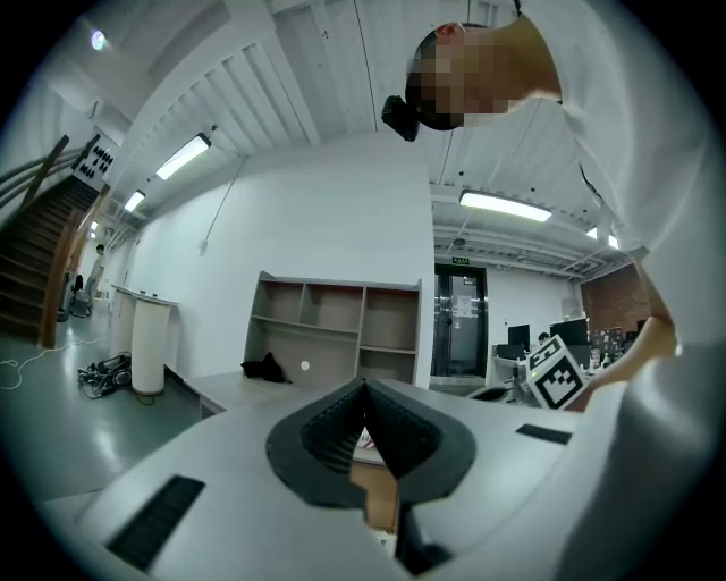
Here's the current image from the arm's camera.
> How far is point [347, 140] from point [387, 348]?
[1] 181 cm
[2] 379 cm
1
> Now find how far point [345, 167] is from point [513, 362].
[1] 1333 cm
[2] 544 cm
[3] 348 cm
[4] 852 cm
3
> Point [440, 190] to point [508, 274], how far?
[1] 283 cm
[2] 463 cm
1
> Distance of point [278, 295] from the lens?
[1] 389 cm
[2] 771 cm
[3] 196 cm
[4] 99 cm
4
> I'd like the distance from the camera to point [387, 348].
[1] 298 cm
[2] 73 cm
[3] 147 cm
2
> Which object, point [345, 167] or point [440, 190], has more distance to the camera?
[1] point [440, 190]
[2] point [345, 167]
1
